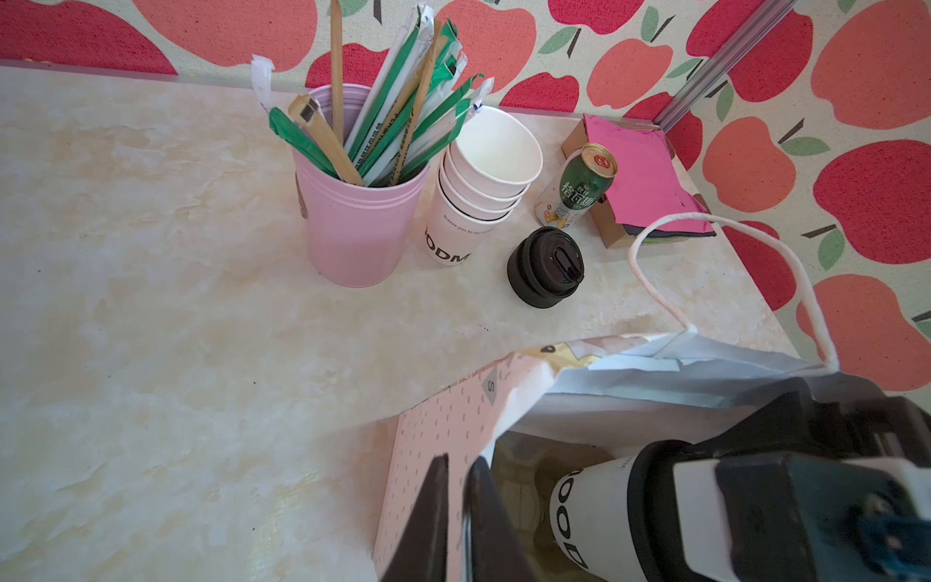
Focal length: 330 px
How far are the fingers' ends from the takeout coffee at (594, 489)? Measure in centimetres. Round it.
Roughly 17 cm
